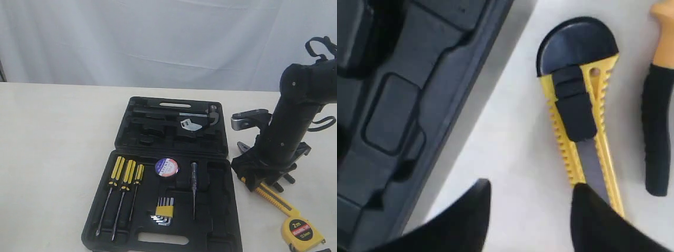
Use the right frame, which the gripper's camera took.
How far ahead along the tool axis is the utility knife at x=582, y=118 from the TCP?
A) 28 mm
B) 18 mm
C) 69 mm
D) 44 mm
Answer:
A) 28 mm
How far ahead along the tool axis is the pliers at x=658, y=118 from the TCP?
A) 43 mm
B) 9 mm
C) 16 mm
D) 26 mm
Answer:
D) 26 mm
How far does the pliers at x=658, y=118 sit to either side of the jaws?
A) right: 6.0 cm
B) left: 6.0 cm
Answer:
A) right: 6.0 cm
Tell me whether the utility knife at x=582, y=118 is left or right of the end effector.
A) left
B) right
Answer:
B) right
